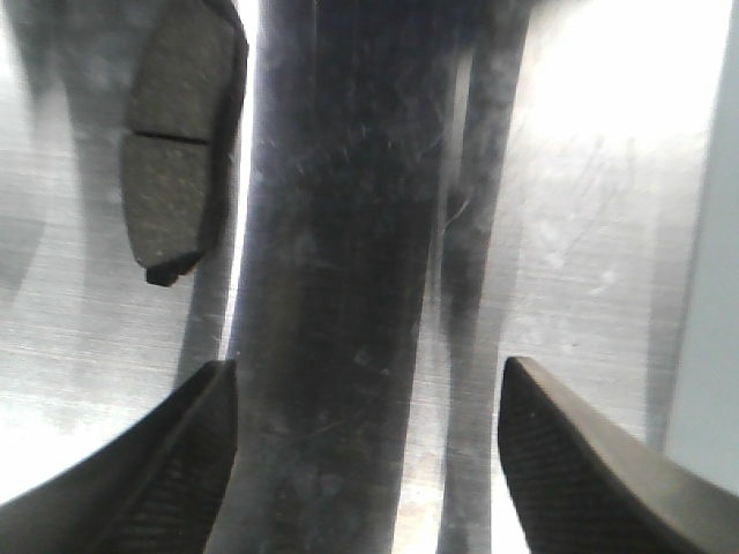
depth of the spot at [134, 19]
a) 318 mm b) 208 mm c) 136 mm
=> b
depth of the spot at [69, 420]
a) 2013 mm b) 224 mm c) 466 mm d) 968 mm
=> b
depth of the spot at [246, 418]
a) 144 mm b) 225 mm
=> b
